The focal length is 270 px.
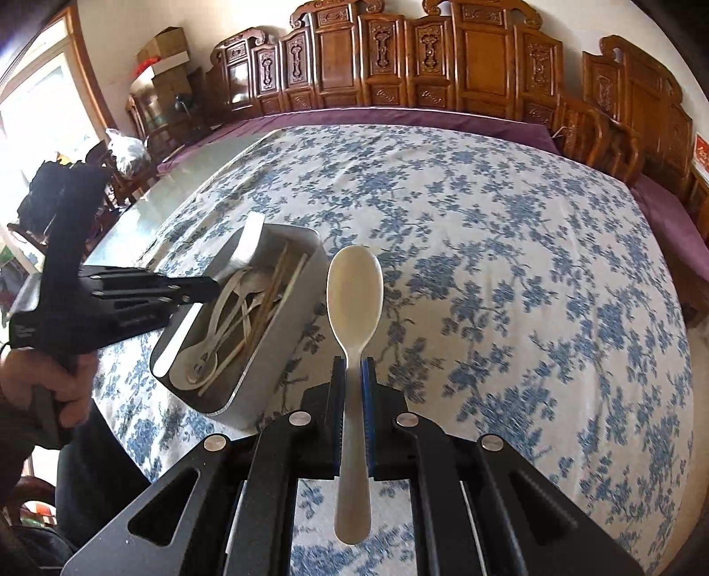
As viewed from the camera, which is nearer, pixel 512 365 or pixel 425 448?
pixel 425 448

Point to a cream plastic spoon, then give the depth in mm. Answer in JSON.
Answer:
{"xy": [354, 297], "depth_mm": 149}

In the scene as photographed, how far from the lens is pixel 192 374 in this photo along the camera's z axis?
24.0 centimetres

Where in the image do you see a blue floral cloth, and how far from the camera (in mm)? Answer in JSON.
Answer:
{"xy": [509, 247], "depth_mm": 293}

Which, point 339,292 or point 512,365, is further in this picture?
point 512,365

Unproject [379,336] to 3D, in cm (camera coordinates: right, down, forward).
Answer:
(2.5, 3.5, 25.4)

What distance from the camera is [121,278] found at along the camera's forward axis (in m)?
0.158

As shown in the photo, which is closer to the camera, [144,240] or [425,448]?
[425,448]

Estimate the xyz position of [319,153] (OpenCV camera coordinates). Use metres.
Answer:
(-0.072, -0.311, 0.519)

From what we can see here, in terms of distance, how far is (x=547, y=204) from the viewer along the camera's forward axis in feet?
1.087

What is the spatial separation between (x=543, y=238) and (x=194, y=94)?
2.192 metres

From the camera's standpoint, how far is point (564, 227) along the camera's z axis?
300mm

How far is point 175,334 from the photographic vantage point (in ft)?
0.794

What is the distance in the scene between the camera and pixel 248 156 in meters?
0.583

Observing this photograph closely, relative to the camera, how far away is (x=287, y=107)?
1235 mm

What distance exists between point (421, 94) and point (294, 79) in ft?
2.300

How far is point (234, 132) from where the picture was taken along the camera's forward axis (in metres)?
1.200

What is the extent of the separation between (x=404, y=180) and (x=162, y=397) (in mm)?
458

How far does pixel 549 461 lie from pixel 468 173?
16.84 inches

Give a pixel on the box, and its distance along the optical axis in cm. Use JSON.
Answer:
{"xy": [282, 350], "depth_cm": 23.8}
